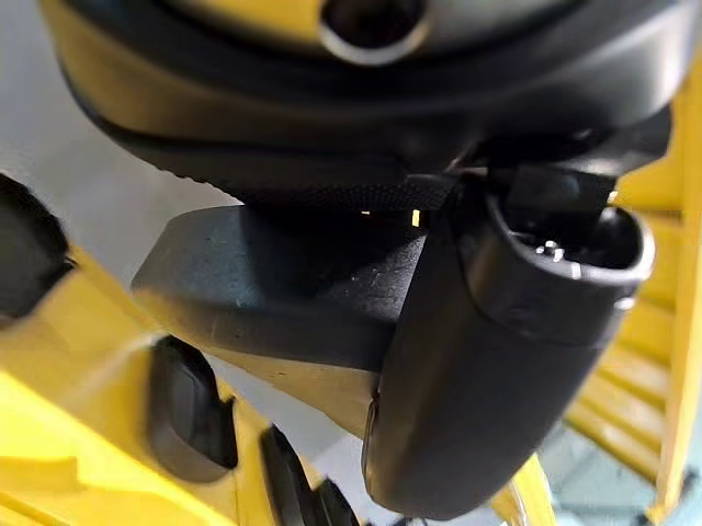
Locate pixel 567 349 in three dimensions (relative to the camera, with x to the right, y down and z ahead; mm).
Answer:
(32, 12, 53)

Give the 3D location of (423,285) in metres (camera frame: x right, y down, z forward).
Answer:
(0.011, 0.002, 0.063)

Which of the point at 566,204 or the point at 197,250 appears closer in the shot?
the point at 566,204

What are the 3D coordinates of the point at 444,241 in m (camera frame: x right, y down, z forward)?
(0.014, -0.006, 0.060)

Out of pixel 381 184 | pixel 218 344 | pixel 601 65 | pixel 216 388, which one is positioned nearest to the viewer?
pixel 601 65

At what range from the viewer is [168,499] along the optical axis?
35.9cm

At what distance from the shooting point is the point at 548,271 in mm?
47

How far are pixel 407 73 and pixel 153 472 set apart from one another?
46.8cm

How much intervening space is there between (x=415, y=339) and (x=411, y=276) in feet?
0.043

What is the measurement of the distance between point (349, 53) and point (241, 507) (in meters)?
0.599

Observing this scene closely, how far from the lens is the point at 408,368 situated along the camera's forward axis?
0.067m

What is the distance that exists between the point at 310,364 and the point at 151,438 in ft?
1.363

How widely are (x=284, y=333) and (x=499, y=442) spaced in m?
0.051

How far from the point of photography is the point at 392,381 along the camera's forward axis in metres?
0.072

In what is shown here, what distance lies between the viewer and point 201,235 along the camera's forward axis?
0.314 feet

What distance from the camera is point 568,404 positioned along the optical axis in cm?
6.1

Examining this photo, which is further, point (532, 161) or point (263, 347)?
point (263, 347)

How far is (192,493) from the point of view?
400 millimetres

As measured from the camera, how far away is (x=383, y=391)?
0.075m

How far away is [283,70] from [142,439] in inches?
18.67

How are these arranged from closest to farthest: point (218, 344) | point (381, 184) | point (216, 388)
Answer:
point (381, 184)
point (218, 344)
point (216, 388)

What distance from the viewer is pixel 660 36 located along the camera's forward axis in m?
0.038
